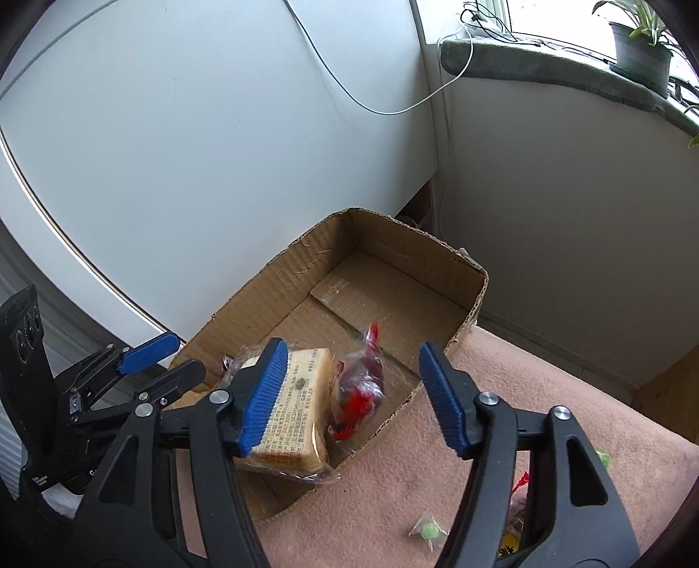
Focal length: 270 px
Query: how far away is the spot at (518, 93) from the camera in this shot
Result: Around 33.1 centimetres.
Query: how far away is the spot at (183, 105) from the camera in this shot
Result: Around 18.1 centimetres.
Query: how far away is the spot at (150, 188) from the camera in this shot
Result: Around 19.3 centimetres.
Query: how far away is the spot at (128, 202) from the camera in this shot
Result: Around 18.0 centimetres.
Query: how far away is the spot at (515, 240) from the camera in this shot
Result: Around 58.7 centimetres.
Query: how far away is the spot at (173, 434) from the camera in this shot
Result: Around 5.8 centimetres.
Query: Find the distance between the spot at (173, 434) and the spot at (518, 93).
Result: Around 58.7 centimetres, point to point.
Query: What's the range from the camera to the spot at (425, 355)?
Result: 10.9 centimetres.
